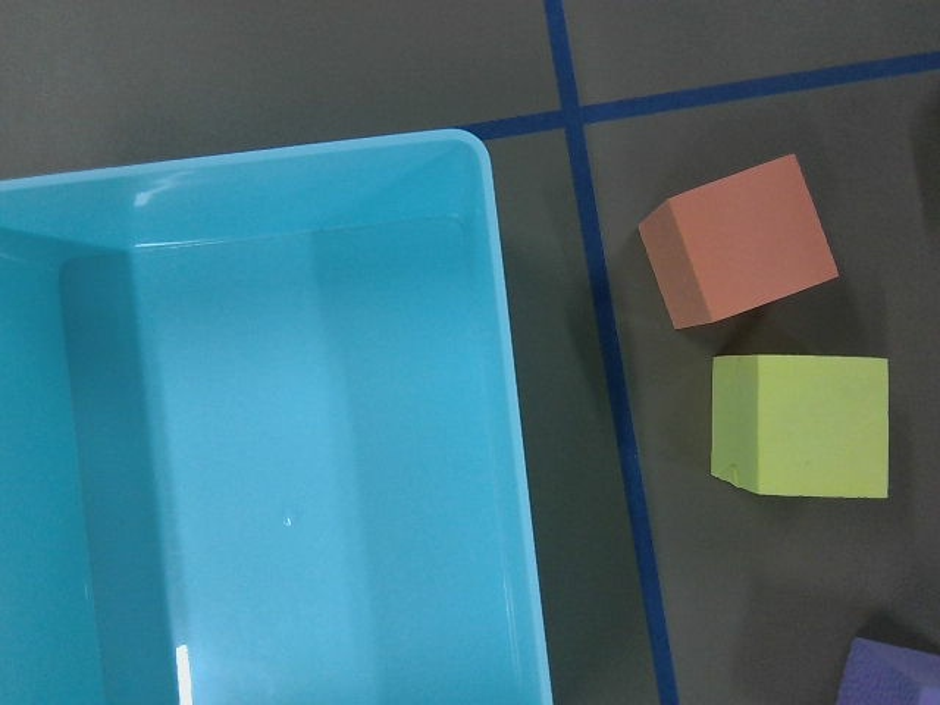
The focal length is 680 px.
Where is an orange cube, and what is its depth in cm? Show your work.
Position in the image: (736, 243)
Edge pixels: (713, 183), (757, 304)
Span in the image = √((757 − 713)² + (304 − 183)²) = 129 px
Real span ≈ 6.0 cm
Depth = focal length × real span / span in the image = 680 × 6.0 / 129 = 31.6 cm
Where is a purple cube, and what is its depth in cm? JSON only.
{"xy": [886, 674], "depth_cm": 33.5}
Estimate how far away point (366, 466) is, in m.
0.367
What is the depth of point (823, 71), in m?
0.373
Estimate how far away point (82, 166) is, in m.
0.369
